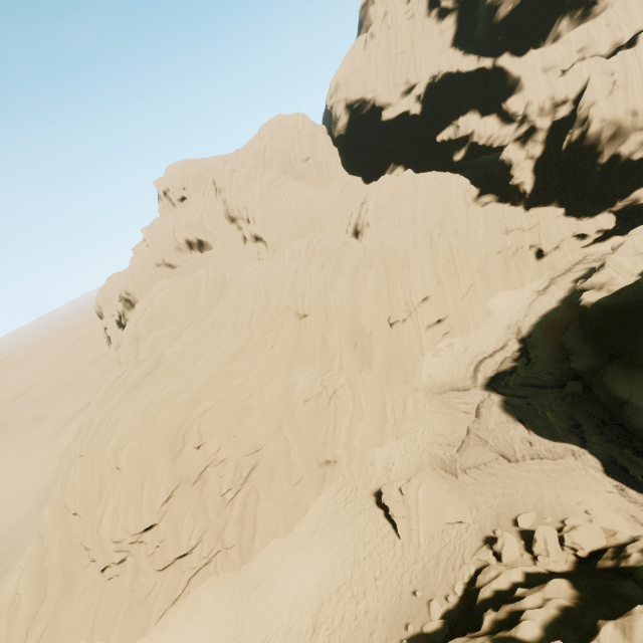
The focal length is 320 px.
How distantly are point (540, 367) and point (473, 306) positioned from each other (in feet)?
30.6

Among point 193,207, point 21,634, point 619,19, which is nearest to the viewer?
point 21,634

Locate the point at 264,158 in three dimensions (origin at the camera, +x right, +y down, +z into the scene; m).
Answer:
(-7.92, -22.77, 44.84)

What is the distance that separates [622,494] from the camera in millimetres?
15797

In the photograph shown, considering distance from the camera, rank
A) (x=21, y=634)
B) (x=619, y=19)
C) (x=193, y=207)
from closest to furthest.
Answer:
(x=21, y=634)
(x=619, y=19)
(x=193, y=207)

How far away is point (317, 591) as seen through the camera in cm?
1780

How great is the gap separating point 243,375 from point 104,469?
378 inches

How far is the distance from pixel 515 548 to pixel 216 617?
16125 millimetres

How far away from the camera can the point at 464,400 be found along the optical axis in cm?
2461

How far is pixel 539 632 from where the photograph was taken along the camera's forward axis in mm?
10062

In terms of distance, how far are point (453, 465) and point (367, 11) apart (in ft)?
198

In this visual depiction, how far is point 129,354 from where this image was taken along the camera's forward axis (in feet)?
79.2

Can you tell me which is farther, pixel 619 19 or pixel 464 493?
pixel 619 19

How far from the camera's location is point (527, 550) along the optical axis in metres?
14.7

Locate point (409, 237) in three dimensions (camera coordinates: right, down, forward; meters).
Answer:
(8.56, -8.17, 31.30)

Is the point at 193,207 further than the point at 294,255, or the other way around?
the point at 193,207

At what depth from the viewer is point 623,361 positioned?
19.8 m

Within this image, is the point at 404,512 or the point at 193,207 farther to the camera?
the point at 193,207

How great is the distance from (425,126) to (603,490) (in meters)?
43.0

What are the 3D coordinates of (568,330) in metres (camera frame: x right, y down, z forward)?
(19.14, 0.66, 24.95)

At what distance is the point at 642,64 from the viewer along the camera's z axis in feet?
92.3

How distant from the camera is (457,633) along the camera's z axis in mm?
13336

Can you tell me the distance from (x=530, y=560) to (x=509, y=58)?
43.8 metres
